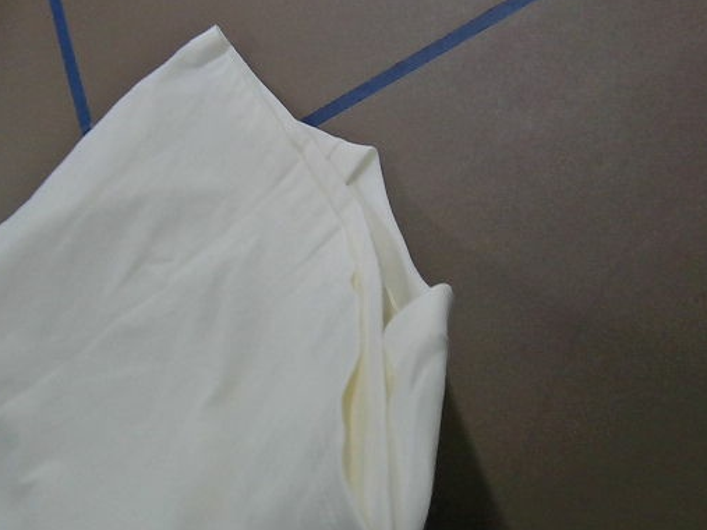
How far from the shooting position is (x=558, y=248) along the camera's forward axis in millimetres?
310

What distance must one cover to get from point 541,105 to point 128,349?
26.1 centimetres

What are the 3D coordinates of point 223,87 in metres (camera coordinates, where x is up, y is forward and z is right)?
(0.112, 0.405, -0.082)

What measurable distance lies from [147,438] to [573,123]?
0.901 ft

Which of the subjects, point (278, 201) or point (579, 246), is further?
point (278, 201)

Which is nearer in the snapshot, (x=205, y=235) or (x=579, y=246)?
(x=579, y=246)

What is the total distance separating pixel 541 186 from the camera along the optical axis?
1.057ft

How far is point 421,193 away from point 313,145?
7.2 cm

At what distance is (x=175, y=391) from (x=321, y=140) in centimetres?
16.1

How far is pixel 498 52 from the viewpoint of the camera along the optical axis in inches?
13.95

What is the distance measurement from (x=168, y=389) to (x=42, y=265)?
0.13 meters

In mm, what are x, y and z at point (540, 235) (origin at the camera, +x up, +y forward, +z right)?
(15, 315, 91)

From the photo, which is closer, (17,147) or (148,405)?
(148,405)

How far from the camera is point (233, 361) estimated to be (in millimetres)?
337

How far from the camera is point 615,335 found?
289mm

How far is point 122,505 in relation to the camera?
32.9cm

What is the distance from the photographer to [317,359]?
0.32 m

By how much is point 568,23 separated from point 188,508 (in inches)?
12.54

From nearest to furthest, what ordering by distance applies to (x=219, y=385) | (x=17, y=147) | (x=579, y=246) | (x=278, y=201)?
(x=579, y=246)
(x=219, y=385)
(x=278, y=201)
(x=17, y=147)

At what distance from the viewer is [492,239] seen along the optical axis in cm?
32.2

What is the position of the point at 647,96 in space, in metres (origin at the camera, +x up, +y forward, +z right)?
(0.083, 0.319, 0.145)

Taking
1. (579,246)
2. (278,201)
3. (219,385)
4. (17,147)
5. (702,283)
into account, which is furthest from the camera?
(17,147)

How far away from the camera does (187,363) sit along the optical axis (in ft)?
1.14
